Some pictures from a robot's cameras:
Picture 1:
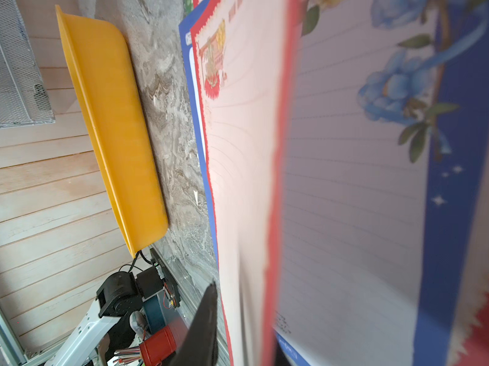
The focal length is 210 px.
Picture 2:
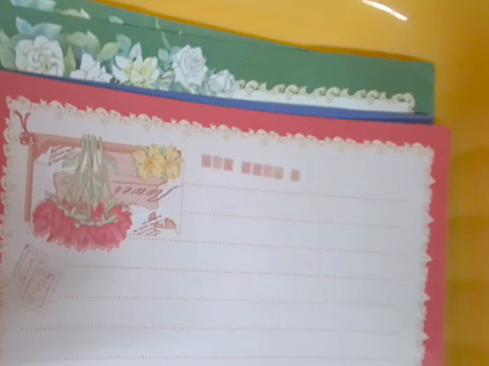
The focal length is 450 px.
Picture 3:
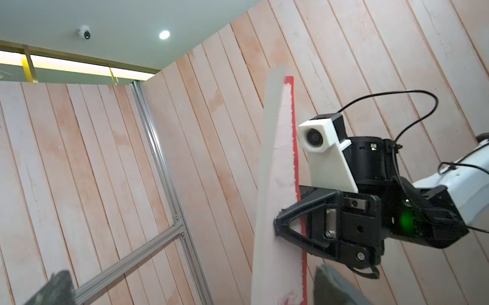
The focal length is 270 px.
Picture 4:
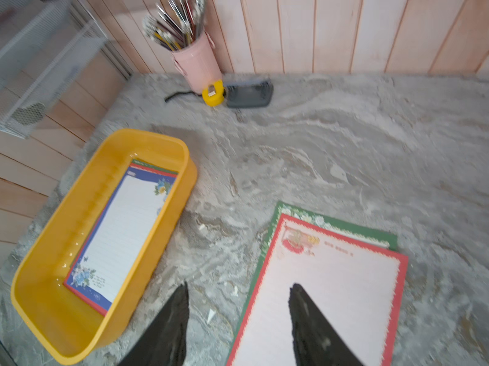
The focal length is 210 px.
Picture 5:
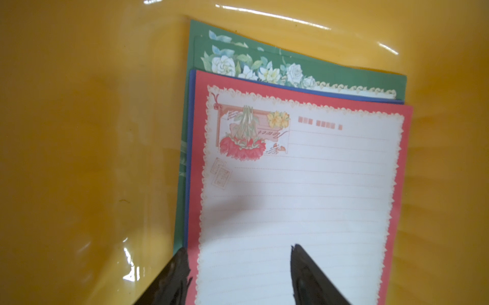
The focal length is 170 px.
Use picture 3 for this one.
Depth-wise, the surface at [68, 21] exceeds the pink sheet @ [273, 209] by 60.1 in.
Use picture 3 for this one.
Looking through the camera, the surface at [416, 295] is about 30.4 in away.
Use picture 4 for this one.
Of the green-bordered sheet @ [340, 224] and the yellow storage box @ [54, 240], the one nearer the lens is the green-bordered sheet.
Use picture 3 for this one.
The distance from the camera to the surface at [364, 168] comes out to 14.4 in.
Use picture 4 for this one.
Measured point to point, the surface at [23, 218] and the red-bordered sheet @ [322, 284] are 29.8 in apart.
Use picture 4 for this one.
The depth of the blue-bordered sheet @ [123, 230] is 16.3 in.
